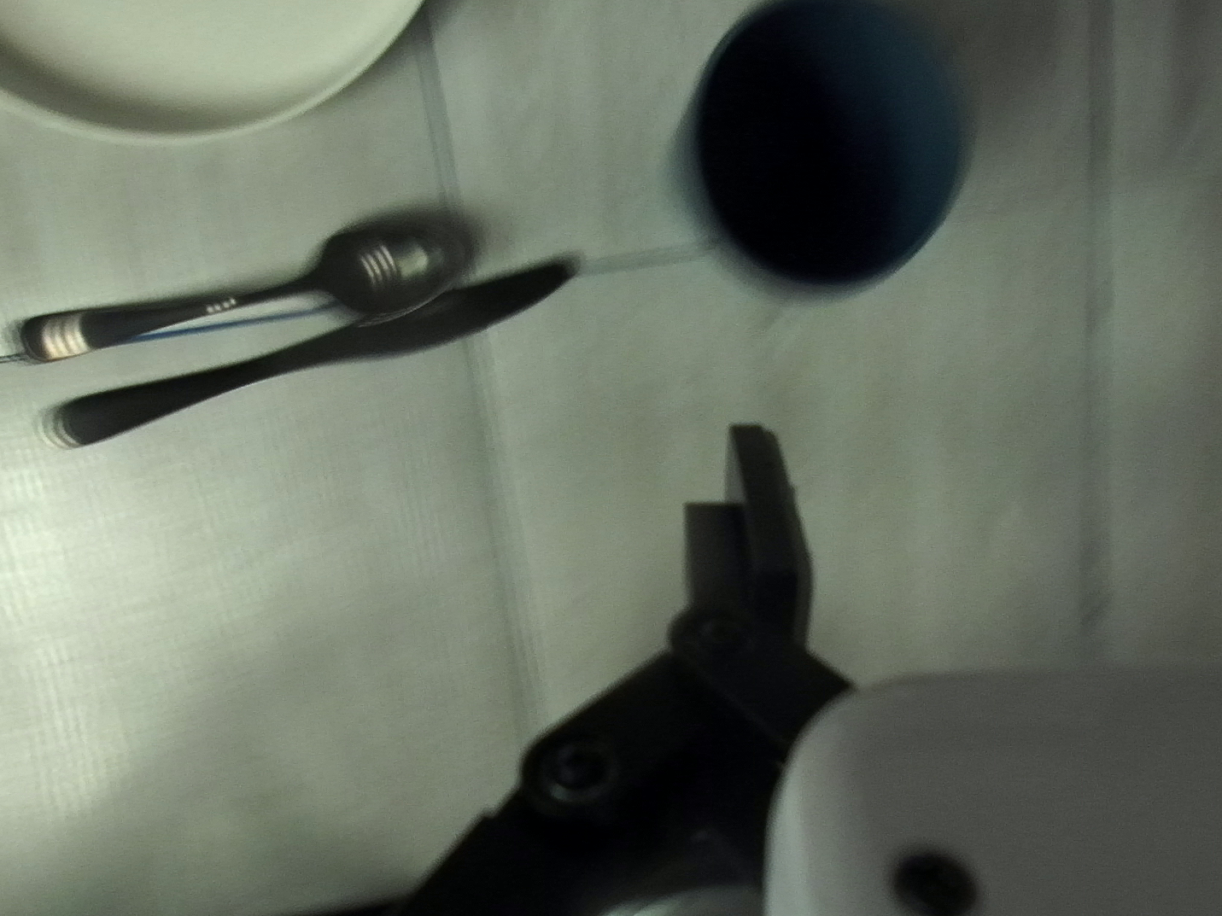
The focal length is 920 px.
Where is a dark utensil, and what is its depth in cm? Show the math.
Position in the image: (463, 311)
Opposite edges: (52, 431), (563, 283)
Size in pixels = √((563 − 52)² + (431 − 283)²) = 532 px
Real size ≈ 23.5 cm
Distance = focal length × real size ÷ size in pixels = 920 × 23.5 ÷ 532 = 40.6 cm
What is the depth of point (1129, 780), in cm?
7.3
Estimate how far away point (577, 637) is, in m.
0.47
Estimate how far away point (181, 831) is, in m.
0.47
